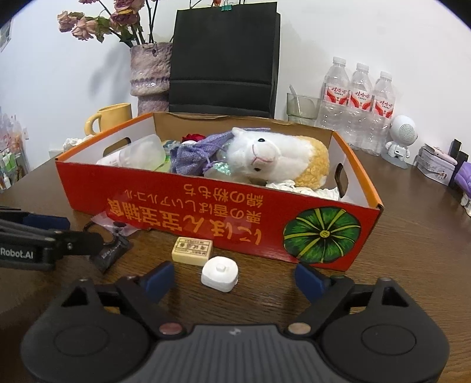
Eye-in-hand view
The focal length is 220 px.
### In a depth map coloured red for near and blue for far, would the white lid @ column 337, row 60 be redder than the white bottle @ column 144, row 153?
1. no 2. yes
1

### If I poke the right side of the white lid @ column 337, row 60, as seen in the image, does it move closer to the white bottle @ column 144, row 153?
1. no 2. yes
2

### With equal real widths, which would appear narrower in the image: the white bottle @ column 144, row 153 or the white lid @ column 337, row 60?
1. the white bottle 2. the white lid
2

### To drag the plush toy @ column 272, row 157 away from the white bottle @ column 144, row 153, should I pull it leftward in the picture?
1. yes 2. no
2

